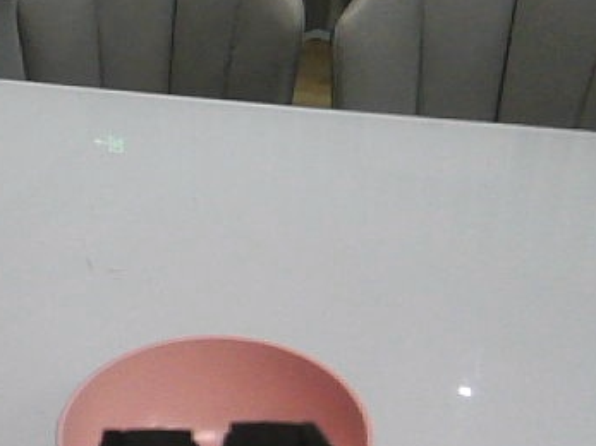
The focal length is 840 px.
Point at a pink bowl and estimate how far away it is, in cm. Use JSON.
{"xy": [198, 383], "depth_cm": 42.9}
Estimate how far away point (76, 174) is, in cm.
76.2
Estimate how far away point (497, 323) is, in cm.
54.0
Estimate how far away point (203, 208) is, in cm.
69.5
